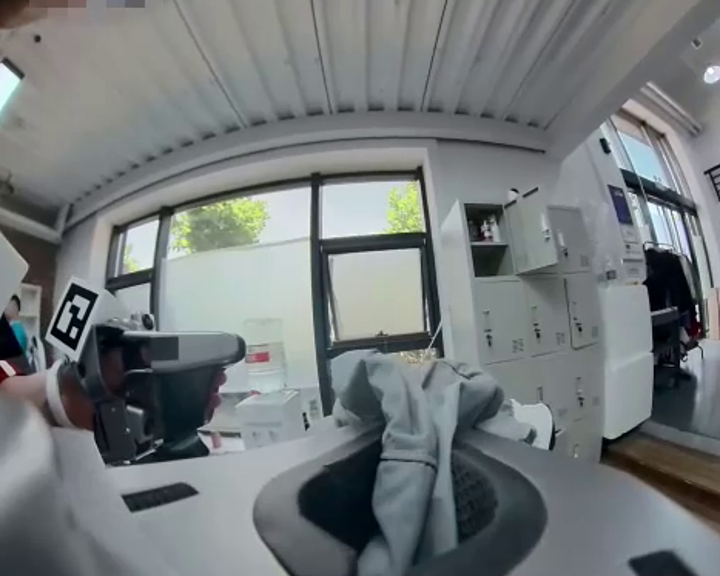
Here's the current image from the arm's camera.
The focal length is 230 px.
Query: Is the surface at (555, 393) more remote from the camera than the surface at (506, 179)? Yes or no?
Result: no
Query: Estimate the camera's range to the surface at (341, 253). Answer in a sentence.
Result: The camera is 2.09m from the surface at (341, 253).
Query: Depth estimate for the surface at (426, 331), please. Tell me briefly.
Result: Maybe 1.97m.
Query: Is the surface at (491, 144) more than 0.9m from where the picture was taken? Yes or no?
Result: yes
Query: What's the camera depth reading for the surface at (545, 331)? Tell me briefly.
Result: About 1.06m.
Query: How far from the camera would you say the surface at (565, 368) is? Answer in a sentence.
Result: I'd estimate 1.02m.
